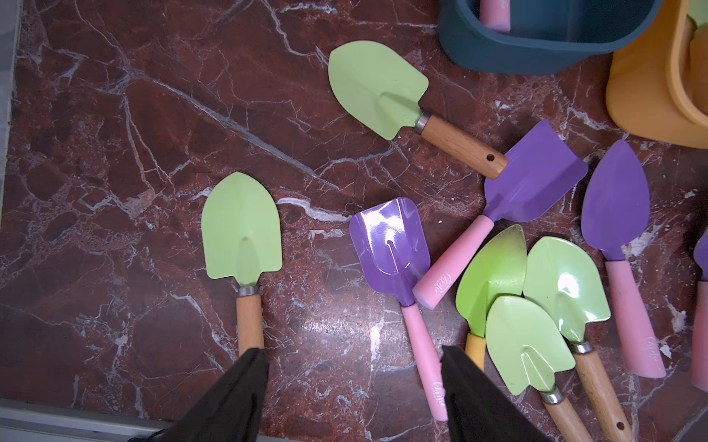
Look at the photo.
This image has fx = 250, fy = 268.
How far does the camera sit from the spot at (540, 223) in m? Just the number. 0.262
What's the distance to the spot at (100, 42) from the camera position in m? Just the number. 0.242
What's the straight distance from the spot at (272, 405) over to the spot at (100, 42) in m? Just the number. 0.383
